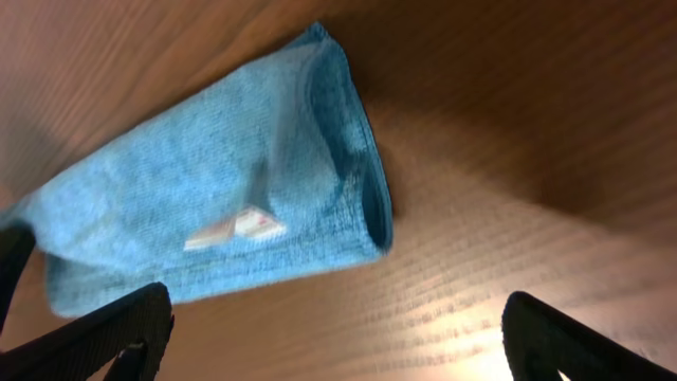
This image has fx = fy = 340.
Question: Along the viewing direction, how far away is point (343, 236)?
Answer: I'd say 13.6 cm.

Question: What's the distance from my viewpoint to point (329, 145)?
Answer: Close to 13.7 cm.

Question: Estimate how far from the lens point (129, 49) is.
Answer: I'd say 21.3 cm.

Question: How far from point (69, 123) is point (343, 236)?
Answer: Around 24.8 cm.

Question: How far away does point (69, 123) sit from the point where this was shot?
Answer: It's about 25.8 cm away.

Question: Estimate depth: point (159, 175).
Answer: Somewhere near 17.7 cm.

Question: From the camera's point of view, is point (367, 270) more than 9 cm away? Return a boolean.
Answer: true

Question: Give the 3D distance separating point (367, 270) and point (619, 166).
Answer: The distance is about 10.4 cm.

